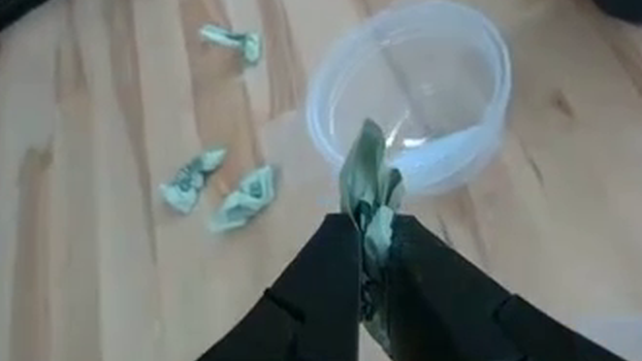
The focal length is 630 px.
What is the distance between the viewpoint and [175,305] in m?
0.386

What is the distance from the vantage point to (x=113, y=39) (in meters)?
0.548

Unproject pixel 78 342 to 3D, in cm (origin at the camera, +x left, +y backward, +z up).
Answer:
(15.5, -40.9, -10.3)

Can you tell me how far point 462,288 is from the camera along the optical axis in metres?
0.078

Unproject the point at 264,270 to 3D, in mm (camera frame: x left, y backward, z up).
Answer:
(32, -369, -52)

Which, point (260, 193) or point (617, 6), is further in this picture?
point (260, 193)

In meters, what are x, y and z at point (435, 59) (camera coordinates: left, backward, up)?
(-0.065, -0.355, 0.069)

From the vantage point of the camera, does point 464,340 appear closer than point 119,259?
Yes

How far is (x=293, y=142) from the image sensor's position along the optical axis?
40.2 cm

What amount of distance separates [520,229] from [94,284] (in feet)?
0.912

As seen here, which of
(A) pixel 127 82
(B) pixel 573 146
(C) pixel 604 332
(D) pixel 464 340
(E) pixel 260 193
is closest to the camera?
(D) pixel 464 340

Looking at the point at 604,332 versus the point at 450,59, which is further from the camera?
the point at 450,59

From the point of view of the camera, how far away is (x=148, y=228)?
0.426 m

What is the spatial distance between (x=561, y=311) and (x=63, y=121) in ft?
1.363

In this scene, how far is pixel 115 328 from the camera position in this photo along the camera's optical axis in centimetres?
40.0

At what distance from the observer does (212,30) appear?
45.7 centimetres

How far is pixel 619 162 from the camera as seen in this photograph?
304mm

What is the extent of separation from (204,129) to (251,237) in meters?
0.101

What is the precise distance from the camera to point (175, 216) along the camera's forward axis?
1.377ft

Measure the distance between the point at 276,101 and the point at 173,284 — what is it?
0.136 m

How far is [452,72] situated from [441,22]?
38 millimetres

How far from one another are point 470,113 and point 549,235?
8.5 centimetres

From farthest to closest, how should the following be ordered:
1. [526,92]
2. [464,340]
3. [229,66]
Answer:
[229,66] → [526,92] → [464,340]
